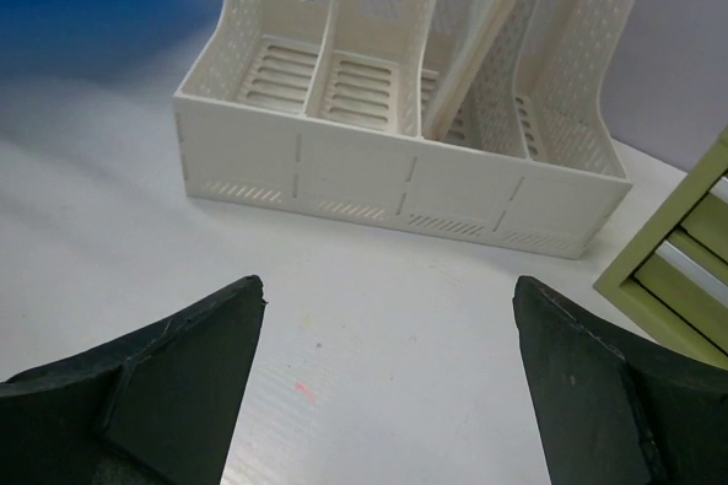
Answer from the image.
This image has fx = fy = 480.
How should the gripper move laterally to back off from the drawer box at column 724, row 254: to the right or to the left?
left

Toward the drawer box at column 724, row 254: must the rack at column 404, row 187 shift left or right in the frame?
right

